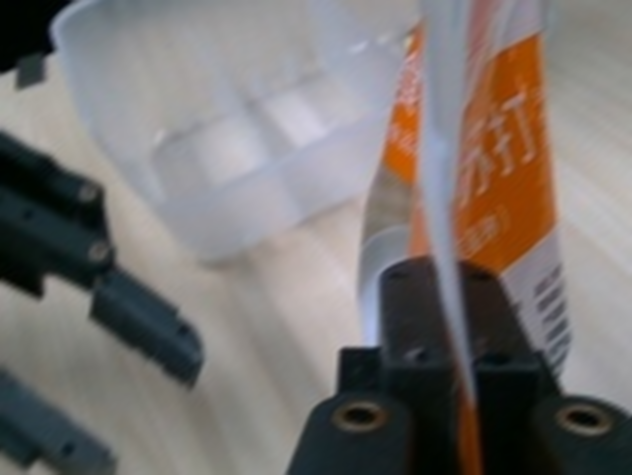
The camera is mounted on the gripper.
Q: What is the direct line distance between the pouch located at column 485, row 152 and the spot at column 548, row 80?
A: Around 31.3cm.
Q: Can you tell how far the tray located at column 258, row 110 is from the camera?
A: Approximately 42.4cm.
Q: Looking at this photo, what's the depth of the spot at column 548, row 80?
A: 38.3cm, roughly.
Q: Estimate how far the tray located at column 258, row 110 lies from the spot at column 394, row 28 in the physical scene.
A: roughly 11.0cm
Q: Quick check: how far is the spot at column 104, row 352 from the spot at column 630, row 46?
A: The distance is about 34.3cm.
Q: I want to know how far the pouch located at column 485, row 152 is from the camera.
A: 10.3cm or so.
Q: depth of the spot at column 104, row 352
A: Looks like 31.7cm.
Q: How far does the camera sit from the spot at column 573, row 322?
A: That's 26.7cm.
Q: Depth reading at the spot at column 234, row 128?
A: The spot at column 234, row 128 sits about 41.7cm away.
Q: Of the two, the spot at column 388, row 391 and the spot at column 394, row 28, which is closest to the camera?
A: That's the spot at column 388, row 391.
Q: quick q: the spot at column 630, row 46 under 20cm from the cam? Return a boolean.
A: False
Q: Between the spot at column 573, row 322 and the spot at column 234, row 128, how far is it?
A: roughly 24.1cm
